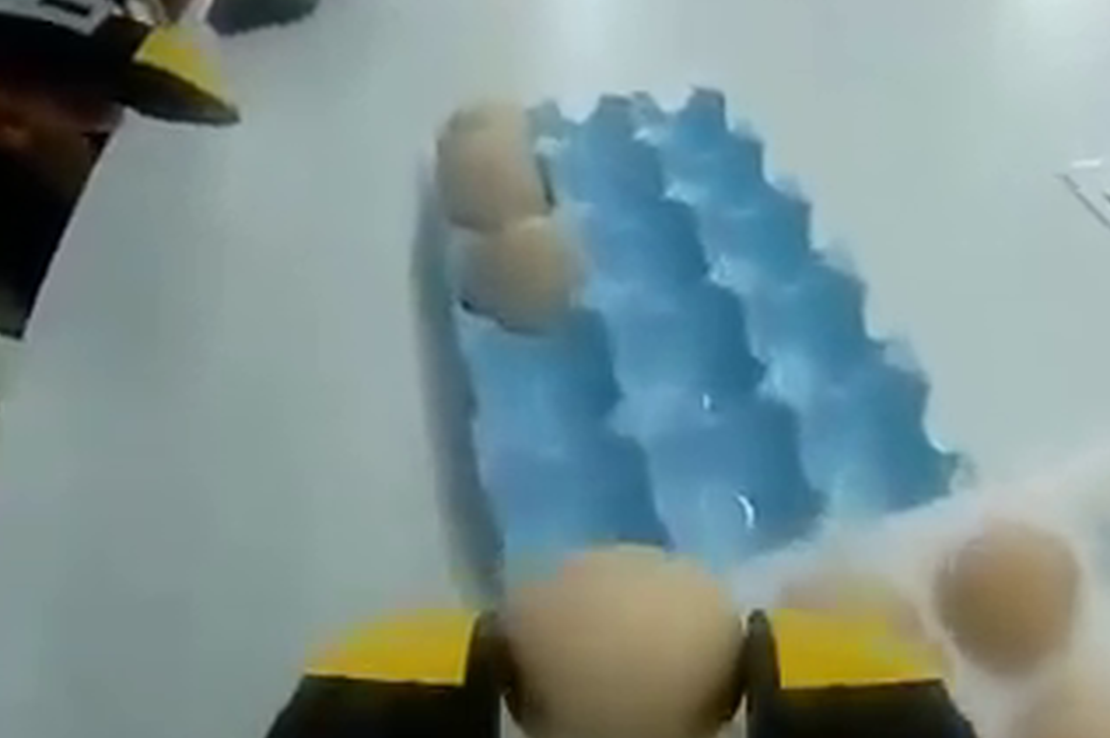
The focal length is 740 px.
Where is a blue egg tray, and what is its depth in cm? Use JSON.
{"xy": [719, 403], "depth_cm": 22.9}
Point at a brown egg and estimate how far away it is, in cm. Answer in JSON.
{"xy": [523, 271], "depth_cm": 24.2}
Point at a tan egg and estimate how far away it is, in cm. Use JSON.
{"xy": [625, 645], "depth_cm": 9.3}
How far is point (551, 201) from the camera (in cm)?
28.9
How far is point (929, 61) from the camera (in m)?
0.491
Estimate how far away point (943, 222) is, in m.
0.349
